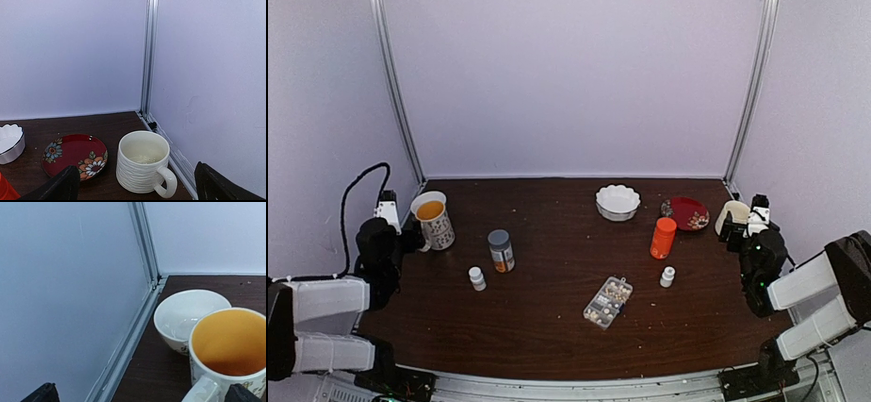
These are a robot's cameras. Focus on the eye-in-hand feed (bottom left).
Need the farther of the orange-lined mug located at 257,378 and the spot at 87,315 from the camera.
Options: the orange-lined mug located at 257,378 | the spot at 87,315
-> the spot at 87,315
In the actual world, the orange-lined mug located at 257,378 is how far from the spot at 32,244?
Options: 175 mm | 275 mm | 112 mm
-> 275 mm
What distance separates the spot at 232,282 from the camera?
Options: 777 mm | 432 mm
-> 432 mm
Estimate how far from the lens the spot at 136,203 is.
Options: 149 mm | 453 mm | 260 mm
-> 453 mm
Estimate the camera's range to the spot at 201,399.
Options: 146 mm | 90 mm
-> 146 mm
